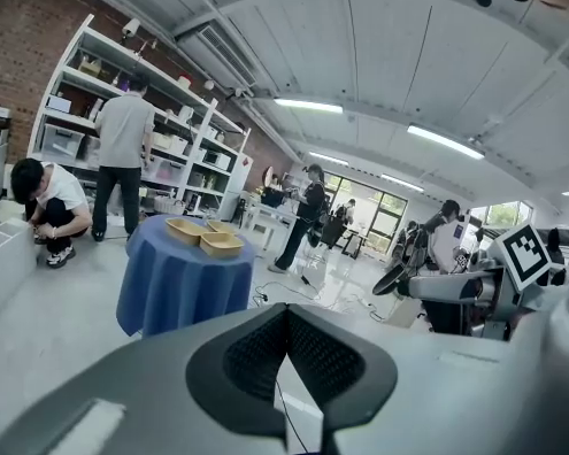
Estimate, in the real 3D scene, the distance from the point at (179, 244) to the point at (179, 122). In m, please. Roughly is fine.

roughly 2.2 m

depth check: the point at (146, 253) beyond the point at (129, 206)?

no

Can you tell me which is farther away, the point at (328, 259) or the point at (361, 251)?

the point at (361, 251)

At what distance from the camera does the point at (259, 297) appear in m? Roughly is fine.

roughly 1.5 m

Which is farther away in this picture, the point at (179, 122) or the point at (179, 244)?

the point at (179, 122)

